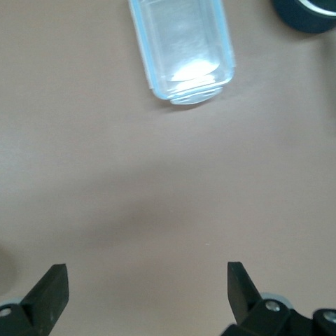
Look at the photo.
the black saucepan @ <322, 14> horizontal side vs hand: Right.
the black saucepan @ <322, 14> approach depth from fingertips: 25.6 cm.
